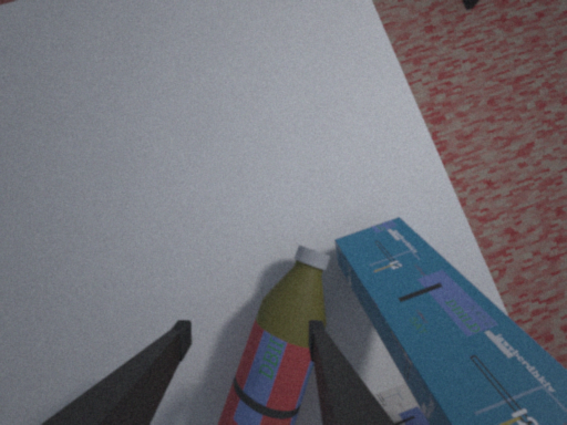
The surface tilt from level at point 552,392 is 47°.
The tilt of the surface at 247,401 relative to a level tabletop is 30°.
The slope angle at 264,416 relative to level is 0°.
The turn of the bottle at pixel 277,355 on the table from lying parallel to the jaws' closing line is 70°.
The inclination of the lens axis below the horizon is 83°.
